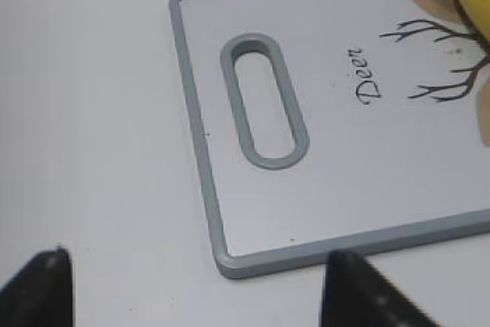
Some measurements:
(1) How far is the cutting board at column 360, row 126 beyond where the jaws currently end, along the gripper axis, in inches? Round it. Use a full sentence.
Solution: The axial distance from the jaws to the cutting board at column 360, row 126 is 10 inches.
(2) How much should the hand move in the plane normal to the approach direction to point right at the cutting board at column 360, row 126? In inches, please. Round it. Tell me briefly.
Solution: Go 4 inches right and 3 inches down.
